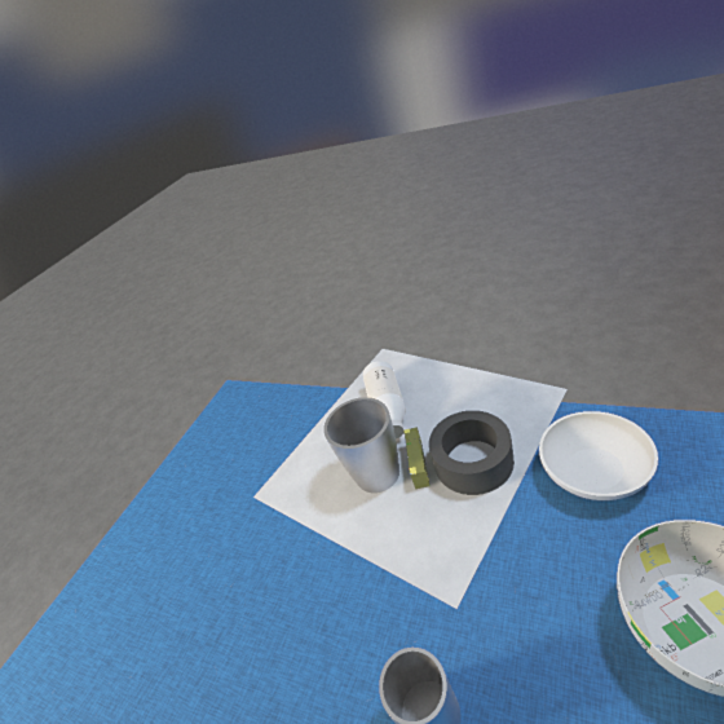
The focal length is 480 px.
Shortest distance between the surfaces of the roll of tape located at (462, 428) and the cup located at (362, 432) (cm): 4.5 cm
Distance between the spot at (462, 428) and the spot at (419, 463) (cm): 8.6 cm
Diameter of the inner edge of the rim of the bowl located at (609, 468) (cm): 12.8 cm
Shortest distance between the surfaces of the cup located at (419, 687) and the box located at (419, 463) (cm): 23.7 cm
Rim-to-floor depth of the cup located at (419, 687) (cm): 7.9 cm
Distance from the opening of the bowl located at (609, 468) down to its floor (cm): 3.6 cm
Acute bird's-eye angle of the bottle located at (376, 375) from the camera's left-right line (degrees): 81°
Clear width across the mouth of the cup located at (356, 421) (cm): 8.4 cm
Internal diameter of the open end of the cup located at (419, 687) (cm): 5.4 cm
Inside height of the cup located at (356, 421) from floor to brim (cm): 11.4 cm
